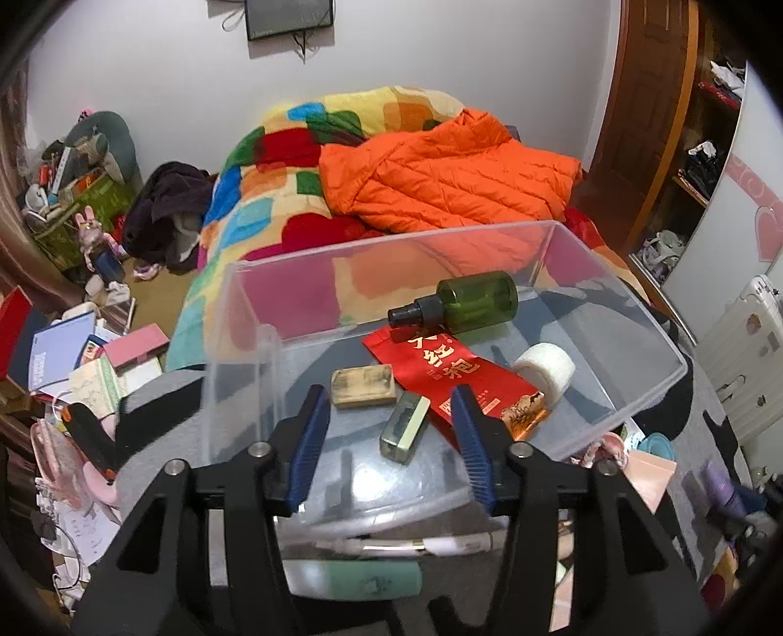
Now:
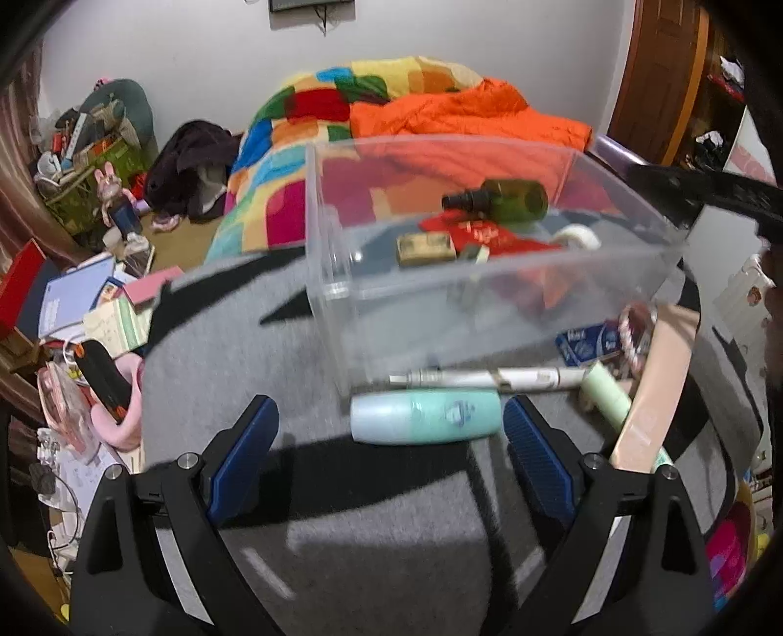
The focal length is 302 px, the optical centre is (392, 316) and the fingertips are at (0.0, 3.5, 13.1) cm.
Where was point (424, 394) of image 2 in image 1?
[345, 564]
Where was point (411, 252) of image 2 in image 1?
[344, 394]
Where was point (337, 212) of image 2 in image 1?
[275, 329]
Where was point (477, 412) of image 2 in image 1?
[394, 584]
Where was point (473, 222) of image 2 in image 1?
[425, 339]
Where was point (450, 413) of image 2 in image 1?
[368, 585]
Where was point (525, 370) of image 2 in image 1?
[453, 539]
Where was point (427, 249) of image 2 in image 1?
[363, 390]
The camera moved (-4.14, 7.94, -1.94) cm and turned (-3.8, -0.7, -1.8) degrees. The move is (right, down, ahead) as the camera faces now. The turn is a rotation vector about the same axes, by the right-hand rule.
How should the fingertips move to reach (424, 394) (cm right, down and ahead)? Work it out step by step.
Same point in image 1: (345, 564)
Lens distortion: too large to triangulate
Depth ≈ 13.6 cm
Right of the camera = (x - centre x) × depth / focal length = (424 - 392) × 13.6 / 302 = 1.4 cm
Down from the camera = (y - centre y) × depth / focal length = (394 - 316) × 13.6 / 302 = 3.5 cm
Offset = (right, down, depth) - fingertips = (1.4, 3.5, 13.6) - (0.0, 3.5, 13.1) = (1.4, 0.0, 0.5) cm
Between the fingers? yes
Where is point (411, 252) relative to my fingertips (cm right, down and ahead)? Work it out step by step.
Same point in image 1: (344, 394)
Lens distortion: small
With the camera's turn undone = (344, 394) rotated by (3.8, 0.7, 1.8) degrees = (346, 371)
Shift in y = 371 - 252 = 119 px
Pixels from centre = 371 - 316 = 55 px
Depth = (focal length × move down - pixels from centre × move ahead) / shift = (302 × 7.94 - 55 × (-1.94)) / 119 = (2397.88 - (-106.7)) / 119 = 2504.58 / 119 = 21.0 cm
Right of the camera = (x - centre x) × depth / focal length = (411 - 392) × 21.0 / 302 = 1.3 cm
Down from the camera = (y - centre y) × depth / focal length = (252 - 316) × 21.0 / 302 = -4.5 cm
Offset = (right, down, depth) - fingertips = (1.3, -4.5, 21.0) - (0.0, 3.5, 13.1) = (1.3, -8.0, 7.9) cm
Between the fingers? no
